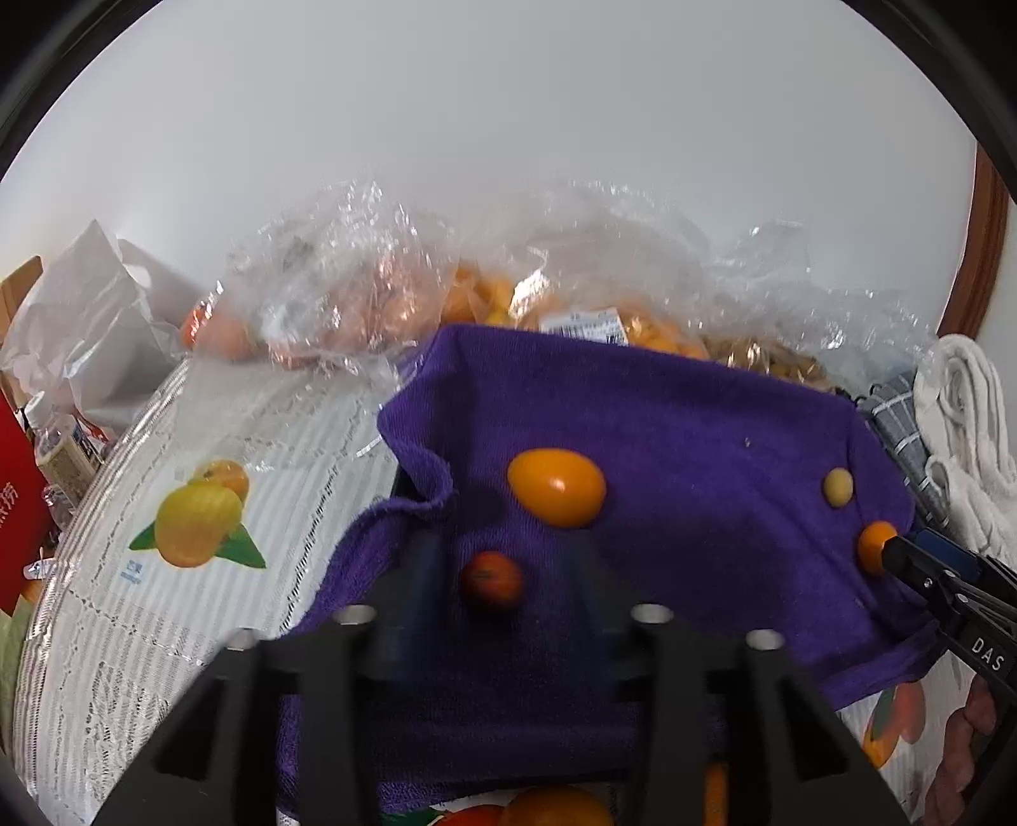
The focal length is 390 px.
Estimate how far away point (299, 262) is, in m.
0.212
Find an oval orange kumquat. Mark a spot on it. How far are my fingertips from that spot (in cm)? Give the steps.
Where the fingertips would meet: at (502, 542), depth ~ 13.1 cm
Oval orange kumquat: at (556, 487), depth ~ 15.2 cm
Ahead = object depth - fingertip depth = 15.2 - 13.1 = 2.1 cm
Right of the fingertips ~ 2.1 cm
Down from the fingertips ~ -1.7 cm
Distance = sqrt(ahead**2 + right**2 + down**2) = sqrt(2.1**2 + 2.1**2 + (-1.7)**2) = 3.4 cm
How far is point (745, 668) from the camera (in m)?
0.058
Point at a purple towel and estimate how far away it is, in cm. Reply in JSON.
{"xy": [667, 433], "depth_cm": 21.9}
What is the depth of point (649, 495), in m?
0.183
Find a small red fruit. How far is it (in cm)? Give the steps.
Position in the image: (491, 582)
Opposite edges: (464, 567), (522, 593)
Size in pixels = sqrt((522 - 464)**2 + (593 - 567)**2) = 64 px
True size ~ 2.2 cm
Distance = focal length * true size / size in pixels = 390 * 2.2 / 64 = 13.4 cm
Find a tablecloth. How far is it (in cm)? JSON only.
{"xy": [209, 521], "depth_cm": 14.6}
